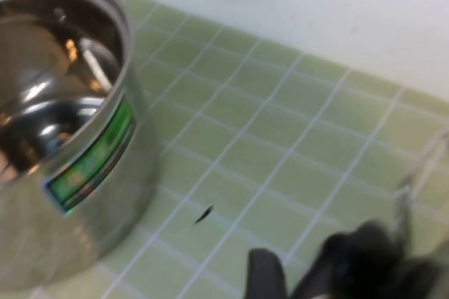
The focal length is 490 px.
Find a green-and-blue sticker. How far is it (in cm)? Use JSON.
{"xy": [74, 183], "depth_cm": 31.0}
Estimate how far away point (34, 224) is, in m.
0.314
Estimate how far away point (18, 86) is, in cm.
47.4
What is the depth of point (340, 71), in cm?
47.2
